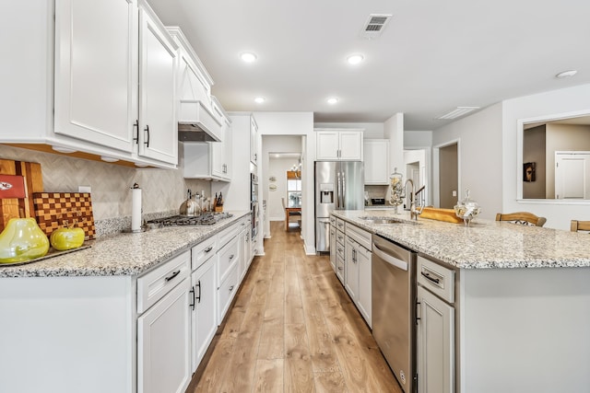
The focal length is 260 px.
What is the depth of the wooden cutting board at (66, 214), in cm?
132.5
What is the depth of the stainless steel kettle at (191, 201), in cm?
272.5
